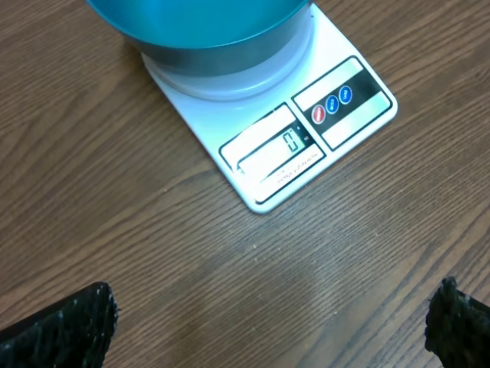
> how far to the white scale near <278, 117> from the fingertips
My estimate: 19.2 centimeters.
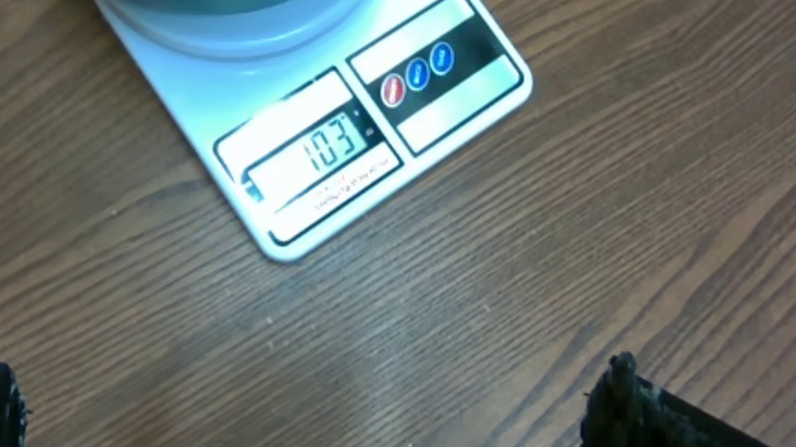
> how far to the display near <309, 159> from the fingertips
My estimate: 17.7 centimeters.
